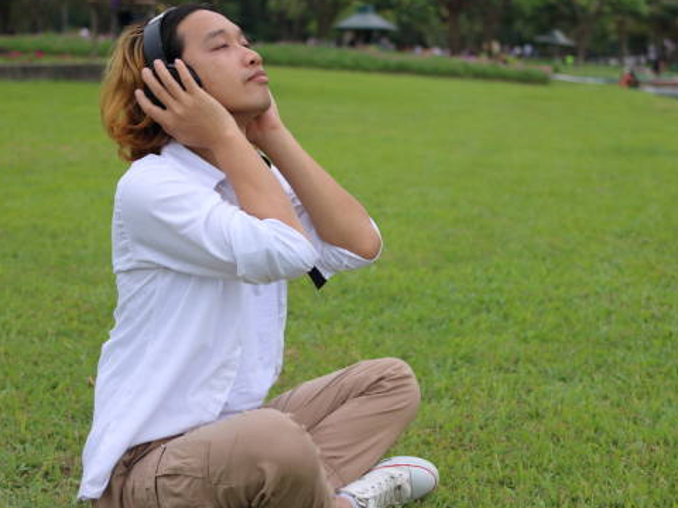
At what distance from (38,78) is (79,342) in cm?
1579

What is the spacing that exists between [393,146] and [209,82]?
982 centimetres

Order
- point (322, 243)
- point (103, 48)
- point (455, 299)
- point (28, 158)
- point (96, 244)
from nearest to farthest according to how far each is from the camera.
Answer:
point (322, 243), point (455, 299), point (96, 244), point (28, 158), point (103, 48)

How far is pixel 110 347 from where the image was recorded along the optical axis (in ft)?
7.25

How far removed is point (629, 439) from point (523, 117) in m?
15.2

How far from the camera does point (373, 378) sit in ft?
8.32

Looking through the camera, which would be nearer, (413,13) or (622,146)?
(622,146)

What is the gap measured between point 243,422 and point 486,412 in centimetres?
170

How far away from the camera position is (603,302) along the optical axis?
5050 millimetres

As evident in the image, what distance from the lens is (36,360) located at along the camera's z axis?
4.02m

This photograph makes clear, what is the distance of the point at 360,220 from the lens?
7.70 feet

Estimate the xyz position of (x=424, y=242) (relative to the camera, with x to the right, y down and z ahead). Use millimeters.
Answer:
(626, -88, 6472)

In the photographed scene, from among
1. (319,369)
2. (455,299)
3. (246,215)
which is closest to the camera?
(246,215)

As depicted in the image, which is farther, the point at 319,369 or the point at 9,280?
the point at 9,280

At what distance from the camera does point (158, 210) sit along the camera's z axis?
2.01 m

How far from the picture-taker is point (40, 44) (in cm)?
3018

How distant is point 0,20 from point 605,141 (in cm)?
4083

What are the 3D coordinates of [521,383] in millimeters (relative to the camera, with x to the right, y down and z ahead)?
(799, 565, 3849)

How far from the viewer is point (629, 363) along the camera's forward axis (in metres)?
4.11

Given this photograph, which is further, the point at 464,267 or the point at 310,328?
the point at 464,267

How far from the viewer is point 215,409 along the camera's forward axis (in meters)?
2.15

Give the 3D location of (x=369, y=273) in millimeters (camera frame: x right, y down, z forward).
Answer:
(193, 121, 5623)

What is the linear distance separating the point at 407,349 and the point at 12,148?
6991 mm
